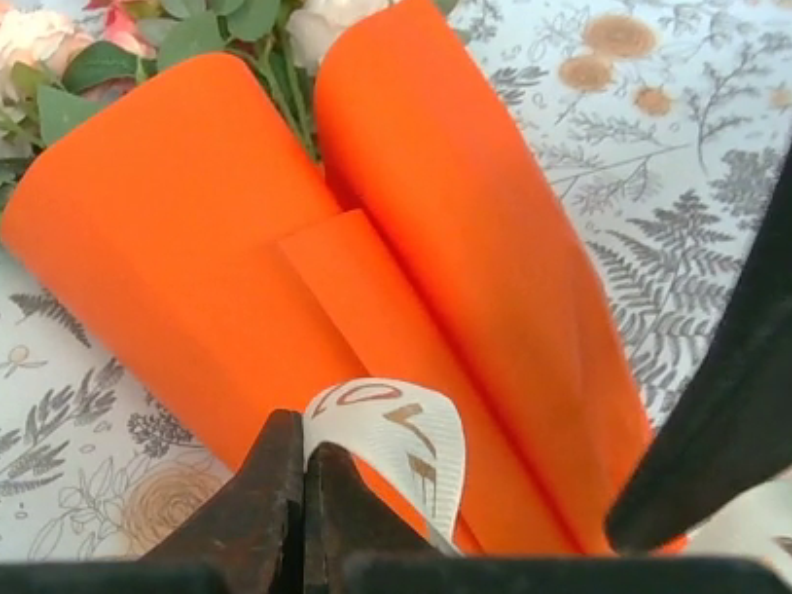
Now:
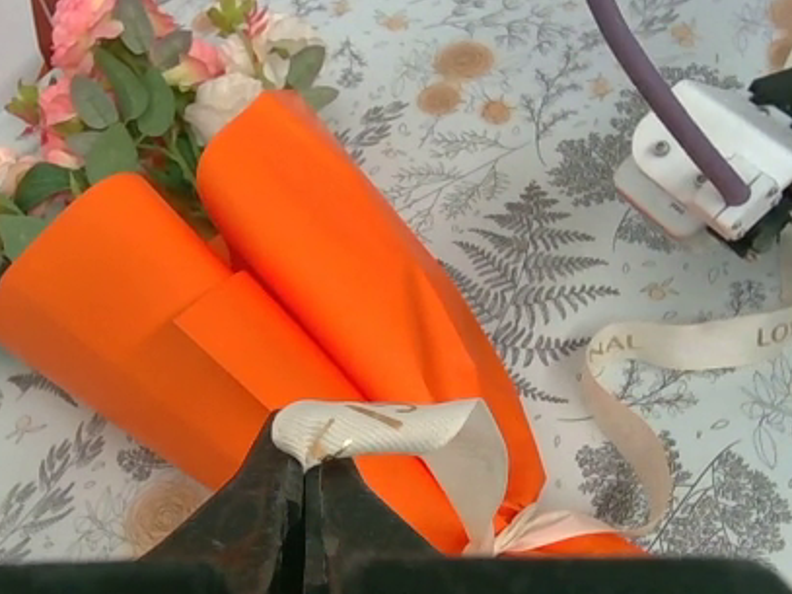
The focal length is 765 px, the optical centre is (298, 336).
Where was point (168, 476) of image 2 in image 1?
[191, 457]
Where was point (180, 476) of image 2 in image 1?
[206, 459]
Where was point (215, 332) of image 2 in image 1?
[321, 280]
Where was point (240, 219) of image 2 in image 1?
[364, 143]
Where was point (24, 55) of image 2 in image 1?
out of view
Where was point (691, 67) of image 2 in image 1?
out of view
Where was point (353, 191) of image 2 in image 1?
[512, 142]
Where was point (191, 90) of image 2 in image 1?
out of view
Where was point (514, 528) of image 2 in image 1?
out of view
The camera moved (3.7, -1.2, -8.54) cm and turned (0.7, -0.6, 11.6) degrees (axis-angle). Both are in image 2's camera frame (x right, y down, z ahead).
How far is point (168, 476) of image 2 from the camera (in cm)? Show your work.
In image 1: (191, 457)
Lens distortion: small
With the camera's turn undone = (191, 457) rotated by (-0.7, 0.6, -11.6) degrees = (226, 485)
Shift in x = 226 − 168 = 58 px
Pixels from centre = 226 − 298 = -72 px
Depth = (focal length × move right − pixels from centre × move ahead) / shift = (765 × 3.7 − (-72) × (-8.54)) / 58 = (2830.5 − 614.88) / 58 = 2215.62 / 58 = 38.2 cm
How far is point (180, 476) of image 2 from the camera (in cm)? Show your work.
In image 1: (206, 459)
Lens distortion: small
With the camera's turn undone = (206, 459) rotated by (-0.7, 0.6, -11.6) degrees = (241, 484)
Shift in x = 241 − 180 = 61 px
Pixels from centre = 241 − 298 = -57 px
Depth = (focal length × move right − pixels from centre × move ahead) / shift = (765 × 3.7 − (-57) × (-8.54)) / 61 = (2830.5 − 486.78) / 61 = 2343.72 / 61 = 38.4 cm
